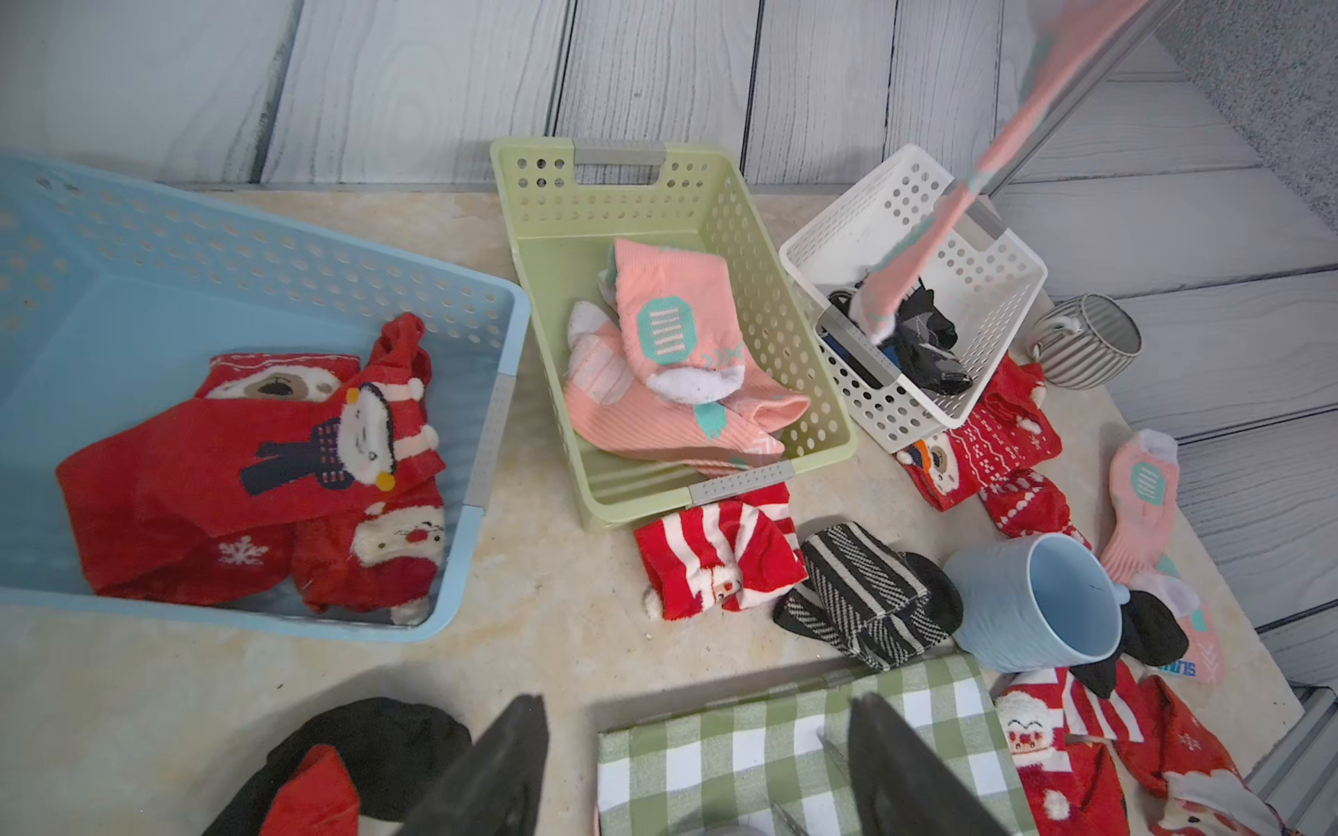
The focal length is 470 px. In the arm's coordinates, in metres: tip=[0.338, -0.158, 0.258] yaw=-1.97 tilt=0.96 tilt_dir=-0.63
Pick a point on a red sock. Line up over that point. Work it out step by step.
Red sock: pixel (364, 555)
Where the gripper would land: (572, 695)
Error right in the picture ~ -0.130 m
Error up in the picture ~ 0.070 m
Picture right, in the arm's axes = (cos(yaw), sin(yaw)) = (cos(-1.97), sin(-1.97)) = (-0.389, -0.921)
Picture up, in the arm's axes = (-sin(yaw), cos(yaw)) = (0.921, -0.389)
Move = error right * picture right + error up * picture up = -0.130 * (-0.389, -0.921) + 0.070 * (0.921, -0.389) = (0.115, 0.092) m
Target = tip + move = (0.338, -0.158) + (0.115, 0.092) = (0.453, -0.066) m
Distance to move = sqrt(0.115**2 + 0.092**2) = 0.147 m
Lined up already (within 0.02 m)? 0.147 >= 0.02, so no
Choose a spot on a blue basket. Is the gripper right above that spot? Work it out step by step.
Blue basket: pixel (150, 276)
Where the gripper would land: (572, 695)
Error right in the picture ~ -0.302 m
Error up in the picture ~ 0.237 m
Picture right, in the arm's axes = (cos(yaw), sin(yaw)) = (cos(-1.97), sin(-1.97)) = (-0.389, -0.921)
Picture up, in the arm's axes = (-sin(yaw), cos(yaw)) = (0.921, -0.389)
Move = error right * picture right + error up * picture up = -0.302 * (-0.389, -0.921) + 0.237 * (0.921, -0.389) = (0.336, 0.186) m
Target = tip + move = (0.338, -0.158) + (0.336, 0.186) = (0.674, 0.028) m
Distance to move = sqrt(0.336**2 + 0.186**2) = 0.384 m
Lined up (within 0.02 m)? 0.384 >= 0.02, so no
